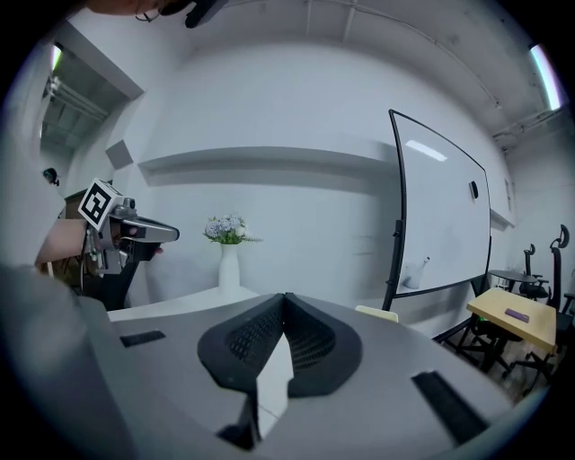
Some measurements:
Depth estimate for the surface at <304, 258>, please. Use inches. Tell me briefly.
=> The surface at <304, 258> has a depth from the camera of 30.8 in.
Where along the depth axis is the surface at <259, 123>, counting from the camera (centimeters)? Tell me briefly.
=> The camera sees the surface at <259, 123> at a depth of 62.1 cm.
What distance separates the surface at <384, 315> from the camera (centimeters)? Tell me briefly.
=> The distance from the camera to the surface at <384, 315> is 28.9 cm.
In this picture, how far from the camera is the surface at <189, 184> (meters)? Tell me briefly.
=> The surface at <189, 184> is at a depth of 0.776 m.
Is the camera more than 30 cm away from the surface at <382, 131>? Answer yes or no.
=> yes
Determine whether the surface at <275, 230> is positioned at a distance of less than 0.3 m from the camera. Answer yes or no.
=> no
